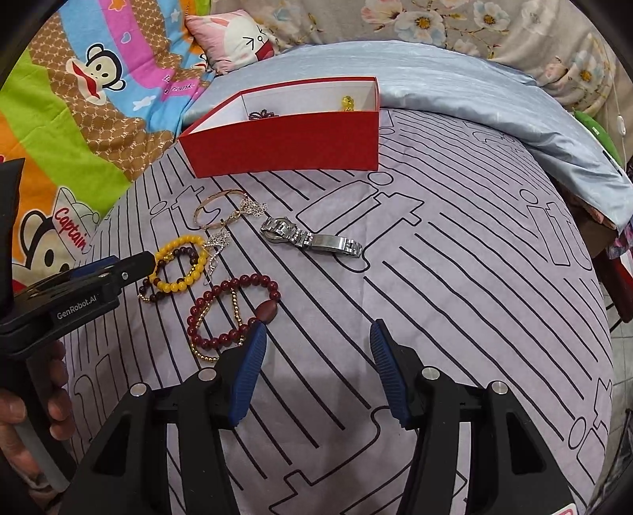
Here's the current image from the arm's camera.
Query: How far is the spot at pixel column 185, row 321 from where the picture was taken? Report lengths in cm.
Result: 16.6 centimetres.
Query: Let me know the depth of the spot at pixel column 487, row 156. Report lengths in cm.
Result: 23.6 centimetres.
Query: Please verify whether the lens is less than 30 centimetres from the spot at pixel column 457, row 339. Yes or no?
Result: Yes.
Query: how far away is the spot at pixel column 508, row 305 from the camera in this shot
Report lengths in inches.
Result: 5.3 inches.
